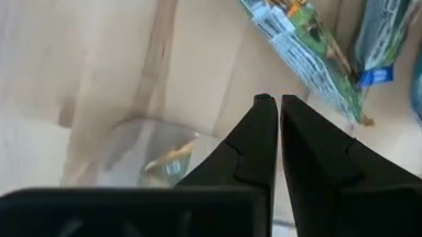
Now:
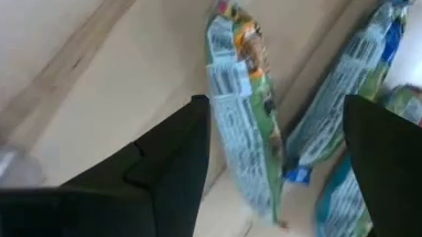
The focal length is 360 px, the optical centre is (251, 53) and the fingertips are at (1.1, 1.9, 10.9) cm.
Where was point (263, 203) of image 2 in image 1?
[346, 109]
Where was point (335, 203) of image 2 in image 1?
out of view
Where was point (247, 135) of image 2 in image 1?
[309, 60]
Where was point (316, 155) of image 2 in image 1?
[379, 57]
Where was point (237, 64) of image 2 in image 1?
[272, 10]
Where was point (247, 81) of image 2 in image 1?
[286, 20]
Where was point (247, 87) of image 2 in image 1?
[289, 25]
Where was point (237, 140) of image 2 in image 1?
[304, 67]
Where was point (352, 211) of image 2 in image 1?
out of view
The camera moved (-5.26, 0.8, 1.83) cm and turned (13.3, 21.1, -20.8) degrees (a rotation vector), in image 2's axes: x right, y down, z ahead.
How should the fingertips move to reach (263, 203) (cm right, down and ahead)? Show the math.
Same point in image 1: (346, 109)
Lens distortion: small
With the camera's turn undone = (346, 109) rotated by (-13.3, -21.1, 20.8) degrees = (172, 205)
Disparity in x = 172 − 263 = -91 px
Pixels from centre = 172 − 251 = -79 px
Depth = (focal length × move right − pixels from centre × move ahead) / disparity = (360 × (-5.26) − (-79) × 1.83) / (-91) = (-1893.6 − (-144.57)) / (-91) = -1749.03 / (-91) = 19.2 cm
Right of the camera = (x − centre x) × depth / focal length = (263 − 251) × 19.2 / 360 = 0.6 cm
Down from the camera = (y − centre y) × depth / focal length = (203 − 53) × 19.2 / 360 = 8.0 cm
From the fingertips = (right, down, depth) − fingertips = (0.6, 8.0, 19.2) − (1.1, 1.9, 10.9) = (-0.5, 6.1, 8.3) cm
Between the fingers? no
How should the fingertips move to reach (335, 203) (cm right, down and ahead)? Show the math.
Same point in image 1: out of view, so can't triangulate
Depth ≈ 22.5 cm
Right of the camera = (x − centre x) × depth / focal length = (335 − 251) × 22.5 / 360 = 5.2 cm
Down from the camera = (y − centre y) × depth / focal length = (203 − 53) × 22.5 / 360 = 9.4 cm
From the fingertips = (right, down, depth) − fingertips = (5.2, 9.4, 22.5) − (1.1, 1.9, 10.9) = (4.1, 7.5, 11.6) cm
Between the fingers? no
